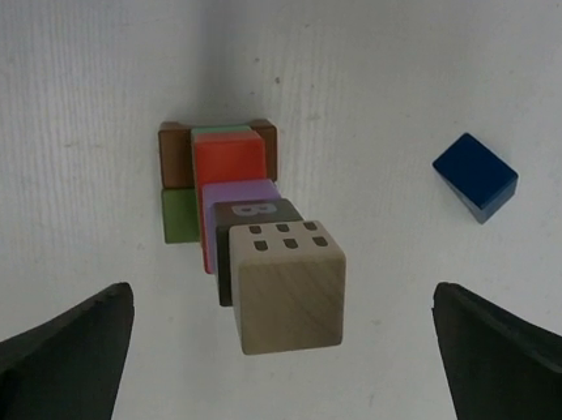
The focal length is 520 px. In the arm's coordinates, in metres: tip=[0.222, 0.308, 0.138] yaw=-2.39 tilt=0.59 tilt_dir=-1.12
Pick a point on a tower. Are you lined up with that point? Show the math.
Tower: at (256, 223)
Where the gripper would land: (286, 281)
Error right in the picture ≈ -0.005 m
Error up in the picture ≈ 0.010 m
Picture right, in the arm's axes = (cos(yaw), sin(yaw)) = (cos(-2.39), sin(-2.39)) = (-0.731, -0.683)
Picture up, in the arm's axes = (-sin(yaw), cos(yaw)) = (0.683, -0.731)
Move = error right * picture right + error up * picture up = -0.005 * (-0.731, -0.683) + 0.010 * (0.683, -0.731) = (0.010, -0.004) m
Target = tip + move = (0.222, 0.308) + (0.010, -0.004) = (0.232, 0.304) m
Length of the move = sqrt(0.010^2 + (-0.004)^2) = 0.011 m
Lined up (within 0.02 m)? 0.011 < 0.02, so yes
